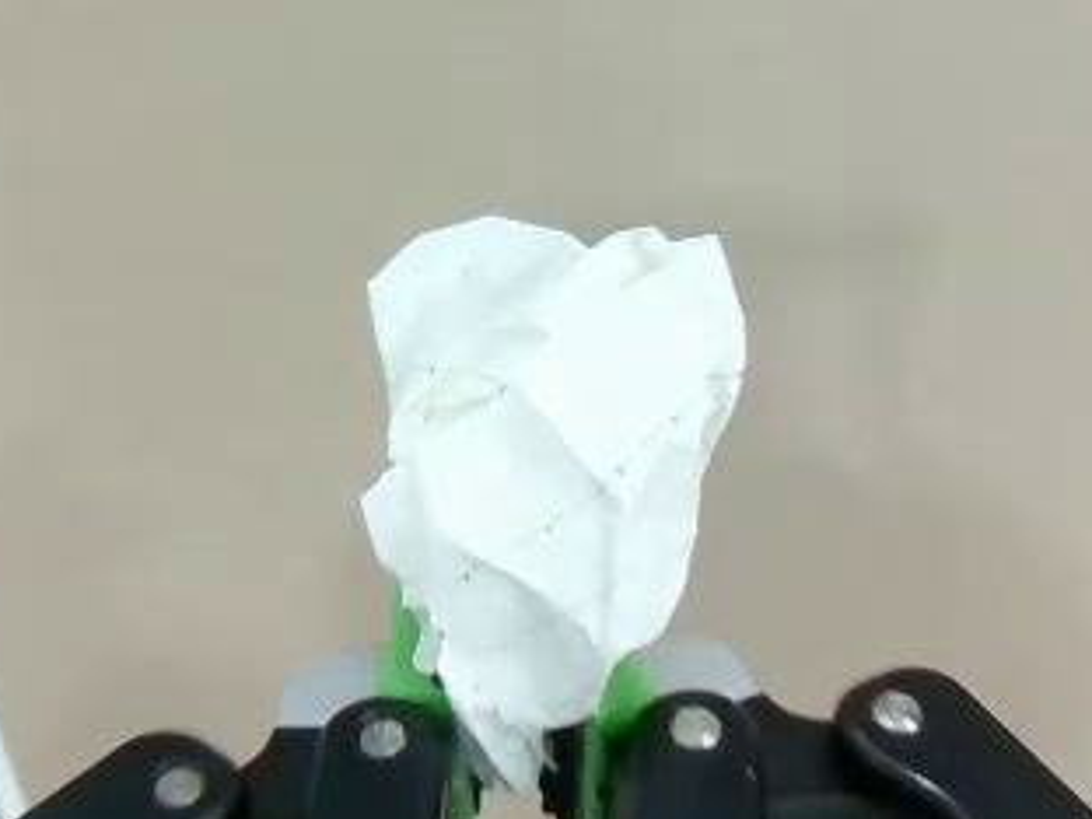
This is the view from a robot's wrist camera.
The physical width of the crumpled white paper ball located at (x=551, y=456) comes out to 3 centimeters.
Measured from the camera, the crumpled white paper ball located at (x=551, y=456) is 11 centimeters away.
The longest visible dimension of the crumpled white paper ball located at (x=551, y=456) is 5 centimeters.
